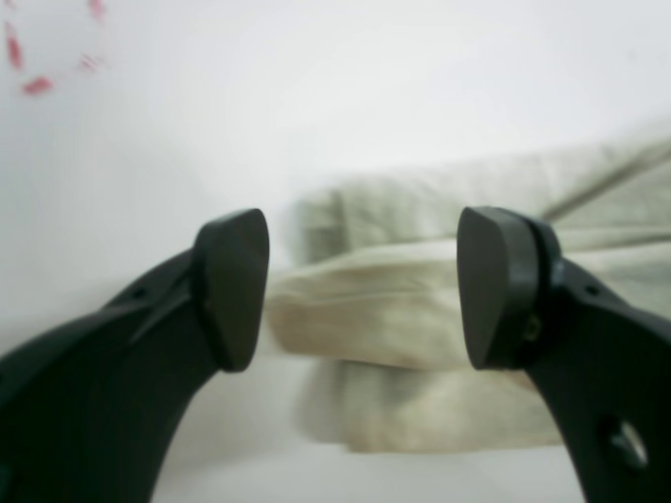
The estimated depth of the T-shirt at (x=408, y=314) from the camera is 196 millimeters.
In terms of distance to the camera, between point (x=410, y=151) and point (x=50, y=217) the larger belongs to point (x=50, y=217).
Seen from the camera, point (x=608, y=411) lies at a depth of 63 millimeters.
